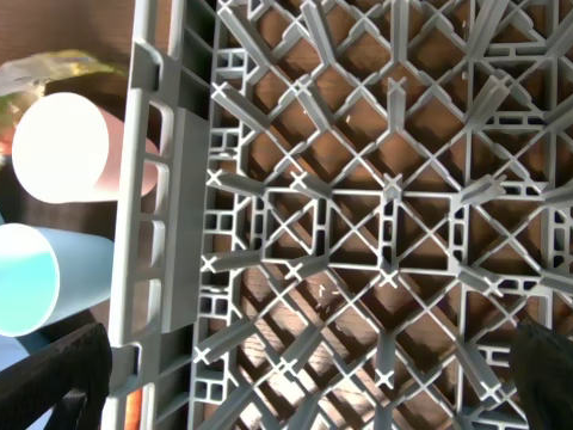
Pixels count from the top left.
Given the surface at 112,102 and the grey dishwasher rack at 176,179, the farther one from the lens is the surface at 112,102.
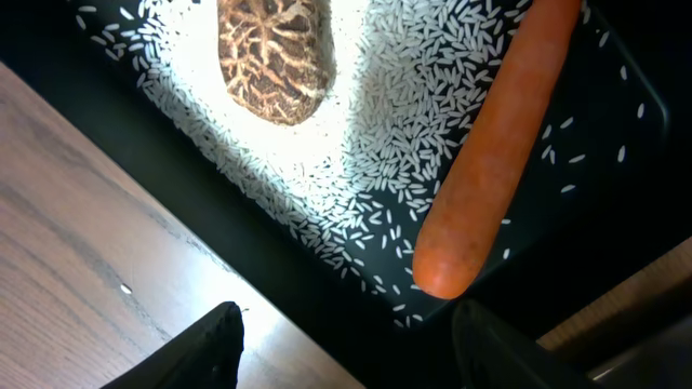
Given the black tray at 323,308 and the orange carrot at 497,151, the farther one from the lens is the black tray.
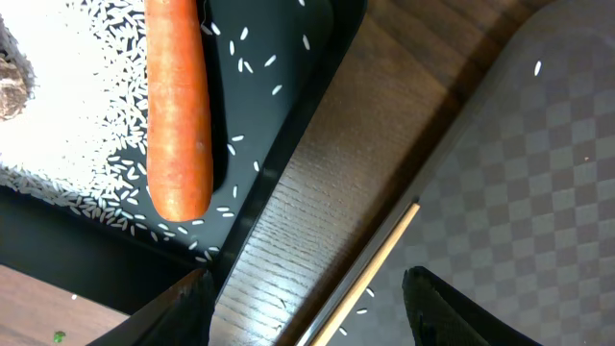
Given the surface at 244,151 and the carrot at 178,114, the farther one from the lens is the surface at 244,151.
